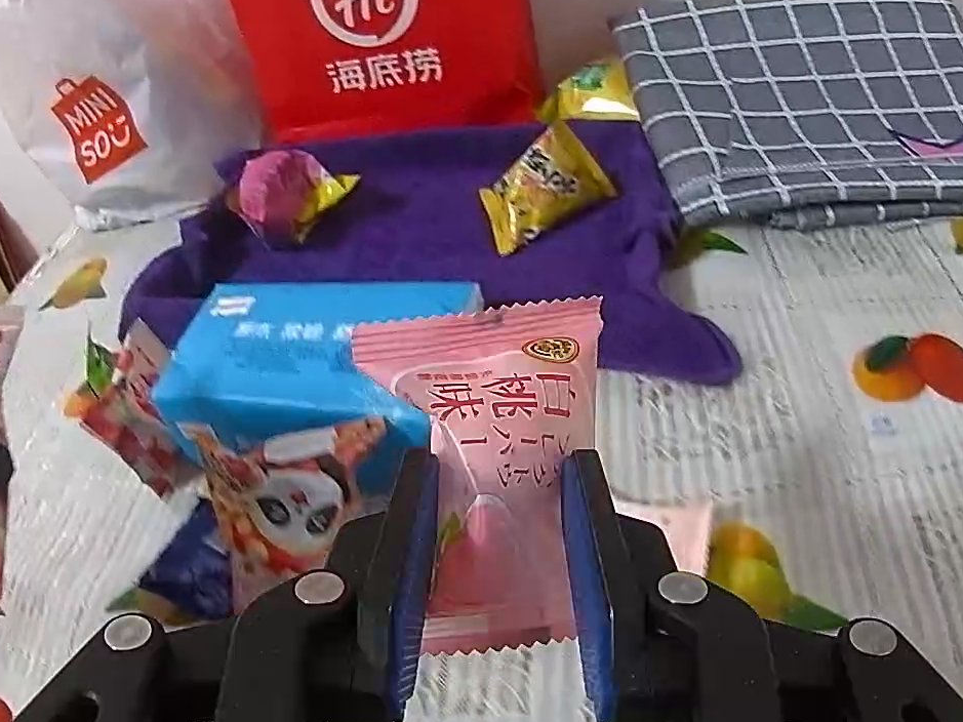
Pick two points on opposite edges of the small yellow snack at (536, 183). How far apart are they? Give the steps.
Actual span ≈ 5.0 cm
Edges: (521, 155), (558, 223)
Span in pixels = √((558 - 521)² + (223 - 155)²) = 77 px
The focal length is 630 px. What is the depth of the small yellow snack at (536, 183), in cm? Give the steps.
Distance = focal length · actual span / span in pixels = 630 · 5.0 / 77 = 40.9 cm
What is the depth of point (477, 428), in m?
0.121
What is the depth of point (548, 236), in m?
0.412
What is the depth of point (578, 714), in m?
0.194
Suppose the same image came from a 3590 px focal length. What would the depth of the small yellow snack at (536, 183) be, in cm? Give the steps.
Distance = focal length · actual span / span in pixels = 3590 · 5.0 / 77 = 233.1 cm
